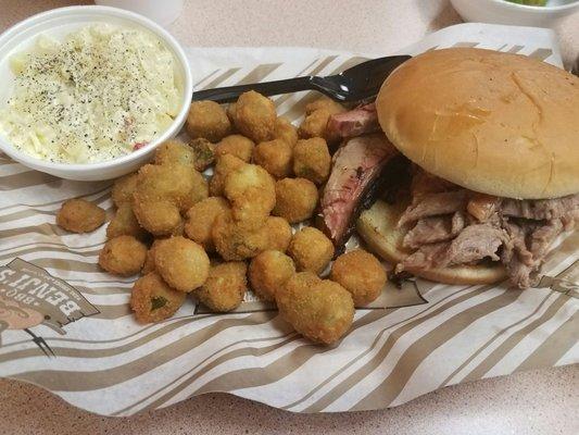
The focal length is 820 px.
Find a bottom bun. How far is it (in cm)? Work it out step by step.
Position in the image: (394, 251)
Endpoints: (357, 220), (496, 282)
Size in the image = sqrt((496 - 357)**2 + (282 - 220)**2) = 152 px
Actual size ~ 8.1 cm
Distance = focal length * actual size / size in the image = 820 * 8.1 / 152 = 43.7 cm
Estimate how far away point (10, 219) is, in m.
0.42
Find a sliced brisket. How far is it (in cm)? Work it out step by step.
Position in the image: (352, 183)
Endpoints: (328, 235), (375, 134)
Size in the image = sqrt((375 - 328)**2 + (235 - 134)**2) = 111 px
Actual size ~ 5.9 cm
Distance = focal length * actual size / size in the image = 820 * 5.9 / 111 = 43.6 cm
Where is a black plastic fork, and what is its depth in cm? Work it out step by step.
Position in the image: (329, 84)
Endpoints: (192, 99), (410, 58)
Size in the image = sqrt((410 - 192)**2 + (99 - 58)**2) = 222 px
Actual size ~ 13.0 cm
Distance = focal length * actual size / size in the image = 820 * 13.0 / 222 = 48.0 cm
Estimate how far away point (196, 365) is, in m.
0.38
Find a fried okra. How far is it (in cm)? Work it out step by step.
Position in the image: (316, 307)
Endpoints: (282, 287), (349, 327)
Size in the image = sqrt((349 - 282)**2 + (327 - 287)**2) = 78 px
Actual size ~ 3.7 cm
Distance = focal length * actual size / size in the image = 820 * 3.7 / 78 = 38.9 cm
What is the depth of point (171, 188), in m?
0.42
